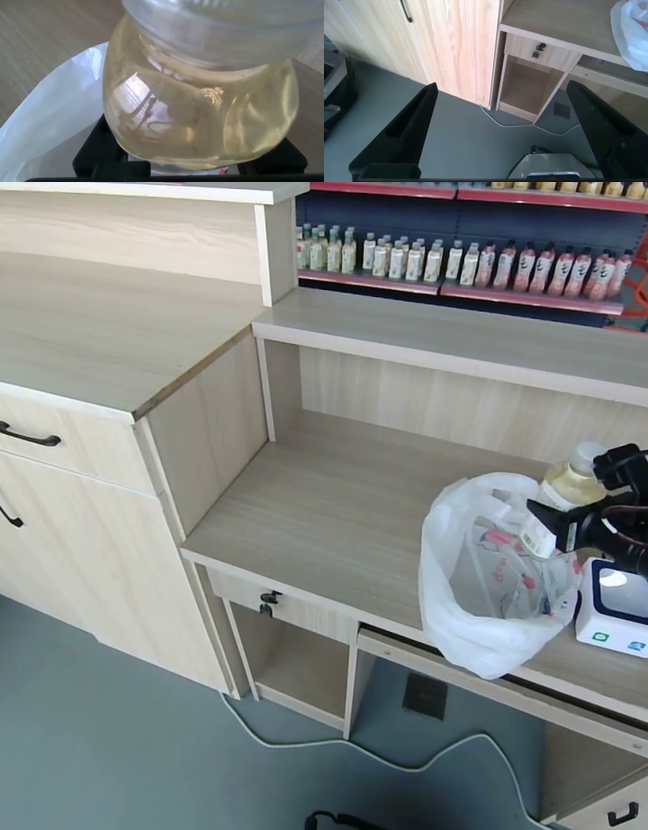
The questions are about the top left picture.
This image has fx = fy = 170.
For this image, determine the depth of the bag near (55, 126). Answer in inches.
8.7 inches
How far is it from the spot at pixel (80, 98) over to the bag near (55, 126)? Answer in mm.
49 millimetres
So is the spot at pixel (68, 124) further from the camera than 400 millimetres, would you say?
no
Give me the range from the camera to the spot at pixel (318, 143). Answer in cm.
19.4 centimetres
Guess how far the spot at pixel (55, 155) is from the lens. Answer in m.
0.211 metres
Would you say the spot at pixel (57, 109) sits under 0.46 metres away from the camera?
yes
